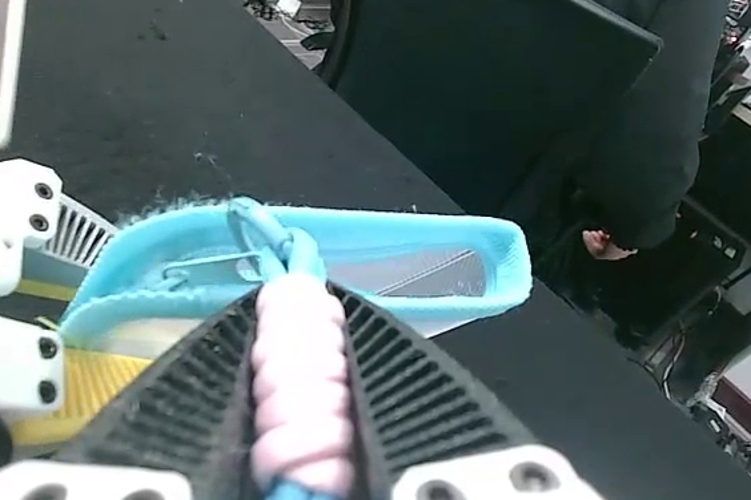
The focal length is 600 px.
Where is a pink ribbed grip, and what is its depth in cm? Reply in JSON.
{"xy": [301, 391], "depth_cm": 9.7}
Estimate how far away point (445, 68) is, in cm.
71.9
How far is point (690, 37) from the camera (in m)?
0.66
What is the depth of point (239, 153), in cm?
47.8
